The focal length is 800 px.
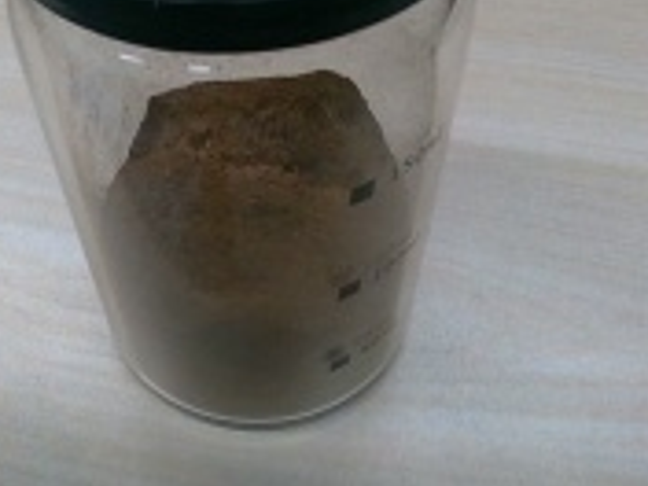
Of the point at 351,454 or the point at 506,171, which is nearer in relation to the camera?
the point at 351,454

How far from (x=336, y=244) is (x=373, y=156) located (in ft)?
0.049

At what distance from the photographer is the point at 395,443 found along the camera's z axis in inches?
5.59

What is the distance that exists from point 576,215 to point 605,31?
6.5 centimetres

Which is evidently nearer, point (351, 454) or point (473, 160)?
point (351, 454)

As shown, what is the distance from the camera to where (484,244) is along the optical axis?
168mm

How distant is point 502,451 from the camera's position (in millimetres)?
142

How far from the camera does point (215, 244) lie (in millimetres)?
97

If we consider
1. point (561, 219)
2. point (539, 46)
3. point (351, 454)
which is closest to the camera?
point (351, 454)

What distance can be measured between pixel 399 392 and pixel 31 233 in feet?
0.268

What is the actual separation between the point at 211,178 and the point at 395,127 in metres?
0.021

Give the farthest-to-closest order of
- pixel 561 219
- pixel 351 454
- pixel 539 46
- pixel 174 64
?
pixel 539 46
pixel 561 219
pixel 351 454
pixel 174 64

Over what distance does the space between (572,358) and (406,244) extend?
0.183 feet

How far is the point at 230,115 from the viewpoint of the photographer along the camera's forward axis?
8.0cm

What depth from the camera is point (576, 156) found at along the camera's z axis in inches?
7.25

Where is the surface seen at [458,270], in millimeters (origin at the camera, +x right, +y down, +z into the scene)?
(26, 5, 164)

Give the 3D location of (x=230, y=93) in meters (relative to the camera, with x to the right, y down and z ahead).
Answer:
(-0.009, -0.015, 0.077)

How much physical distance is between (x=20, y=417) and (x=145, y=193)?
6.9 centimetres

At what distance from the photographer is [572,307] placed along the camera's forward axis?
16.0cm

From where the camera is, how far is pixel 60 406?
0.142 metres

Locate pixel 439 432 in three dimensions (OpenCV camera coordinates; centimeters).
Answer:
(2.0, 3.2, 14.4)

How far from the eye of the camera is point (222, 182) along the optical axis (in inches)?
3.47

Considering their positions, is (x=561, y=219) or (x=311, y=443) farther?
(x=561, y=219)
